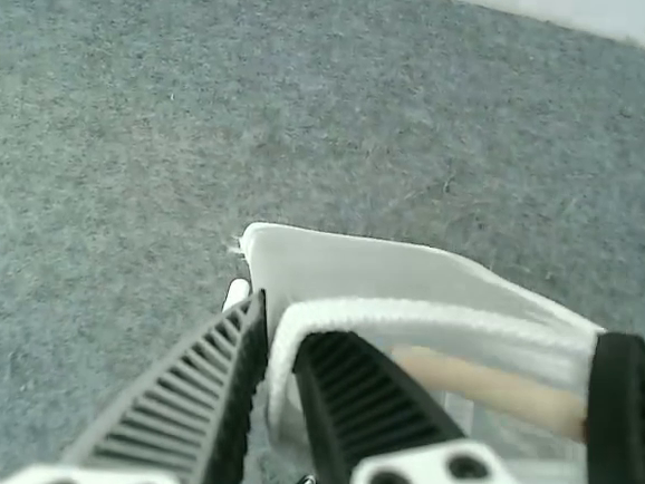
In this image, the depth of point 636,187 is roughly 33.6 centimetres.
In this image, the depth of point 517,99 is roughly 35.4 centimetres.
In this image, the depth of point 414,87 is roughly 34.7 centimetres.
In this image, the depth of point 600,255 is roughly 31.3 centimetres.
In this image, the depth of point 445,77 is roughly 35.4 centimetres.
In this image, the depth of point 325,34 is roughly 35.6 centimetres.
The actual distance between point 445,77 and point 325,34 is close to 9.0 centimetres.
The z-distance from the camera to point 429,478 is 7.3 centimetres.
